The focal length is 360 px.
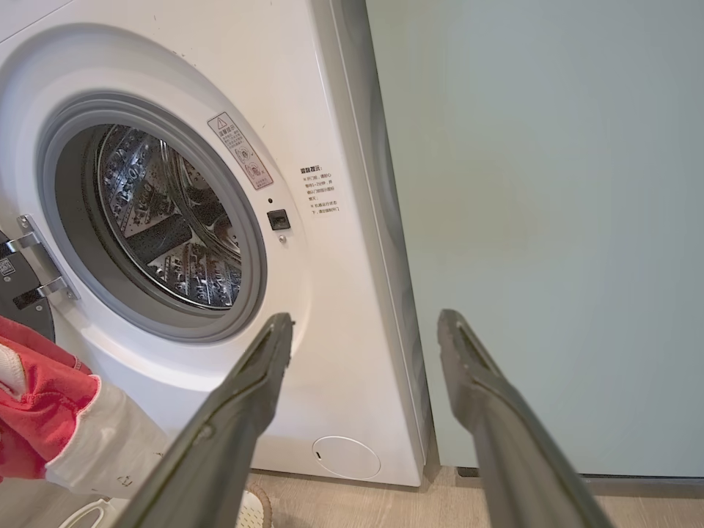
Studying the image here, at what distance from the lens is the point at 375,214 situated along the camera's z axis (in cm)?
36.2

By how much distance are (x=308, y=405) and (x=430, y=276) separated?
282 mm

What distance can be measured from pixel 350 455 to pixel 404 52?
0.546m

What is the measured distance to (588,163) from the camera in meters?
0.293

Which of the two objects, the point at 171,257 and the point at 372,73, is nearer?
the point at 372,73

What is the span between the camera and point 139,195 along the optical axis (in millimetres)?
706

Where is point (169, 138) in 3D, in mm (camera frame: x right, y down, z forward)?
(-195, -135, 384)

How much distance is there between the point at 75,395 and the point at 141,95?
300mm

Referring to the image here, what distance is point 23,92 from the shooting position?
1.336 feet

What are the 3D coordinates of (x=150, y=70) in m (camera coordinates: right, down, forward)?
(-0.202, -0.194, 0.356)

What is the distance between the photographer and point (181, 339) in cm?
55.3

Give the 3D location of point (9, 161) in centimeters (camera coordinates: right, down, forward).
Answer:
(-45.5, -13.6, 46.5)

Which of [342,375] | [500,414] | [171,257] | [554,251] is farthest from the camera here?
[171,257]

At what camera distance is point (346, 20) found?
287 mm

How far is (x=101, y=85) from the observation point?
1.242 ft

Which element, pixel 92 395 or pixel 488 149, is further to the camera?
pixel 488 149

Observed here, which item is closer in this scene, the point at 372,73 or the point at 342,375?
the point at 372,73

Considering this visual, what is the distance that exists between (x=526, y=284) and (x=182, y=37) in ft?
1.313

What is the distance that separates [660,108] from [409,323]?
0.306 m

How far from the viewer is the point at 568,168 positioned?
0.298 meters

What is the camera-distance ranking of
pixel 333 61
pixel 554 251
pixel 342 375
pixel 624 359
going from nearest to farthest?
pixel 333 61, pixel 554 251, pixel 624 359, pixel 342 375

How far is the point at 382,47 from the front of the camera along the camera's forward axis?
0.288 meters

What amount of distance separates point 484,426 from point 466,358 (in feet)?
0.051
